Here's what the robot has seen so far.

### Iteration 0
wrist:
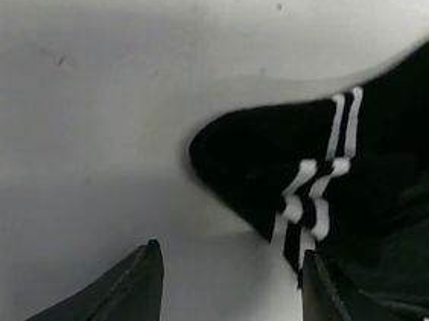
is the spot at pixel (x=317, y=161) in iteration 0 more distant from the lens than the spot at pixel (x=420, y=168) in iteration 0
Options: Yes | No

No


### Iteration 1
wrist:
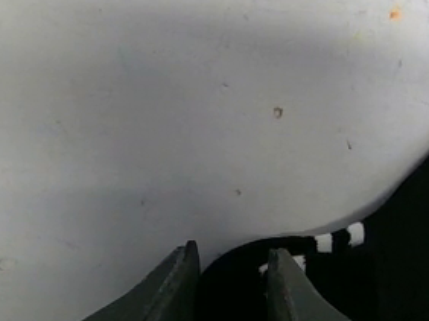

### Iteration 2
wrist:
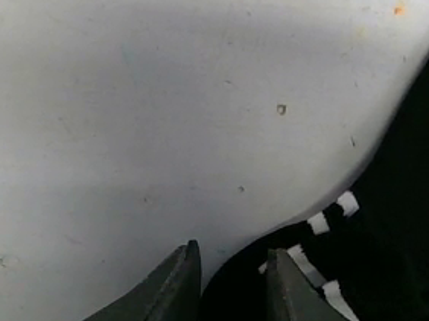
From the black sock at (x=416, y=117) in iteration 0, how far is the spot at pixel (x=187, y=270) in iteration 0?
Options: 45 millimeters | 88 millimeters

88 millimeters

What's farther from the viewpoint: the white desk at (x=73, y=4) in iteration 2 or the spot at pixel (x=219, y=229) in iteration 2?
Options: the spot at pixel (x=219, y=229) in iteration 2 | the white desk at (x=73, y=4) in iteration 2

the spot at pixel (x=219, y=229) in iteration 2

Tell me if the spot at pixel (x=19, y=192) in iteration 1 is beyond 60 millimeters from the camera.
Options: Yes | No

Yes

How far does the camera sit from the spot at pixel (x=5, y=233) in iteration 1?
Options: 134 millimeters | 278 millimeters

134 millimeters

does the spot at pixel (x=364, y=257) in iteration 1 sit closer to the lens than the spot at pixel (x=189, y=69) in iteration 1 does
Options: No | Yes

No

